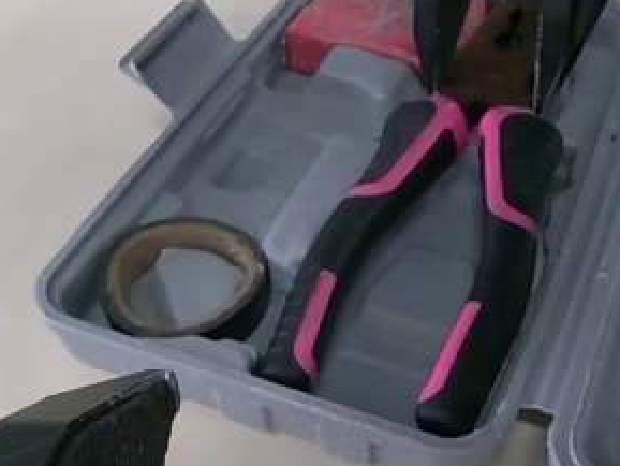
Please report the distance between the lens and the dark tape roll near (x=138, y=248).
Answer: 22.6 centimeters
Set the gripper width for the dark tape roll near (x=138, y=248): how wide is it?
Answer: 4.3 centimeters
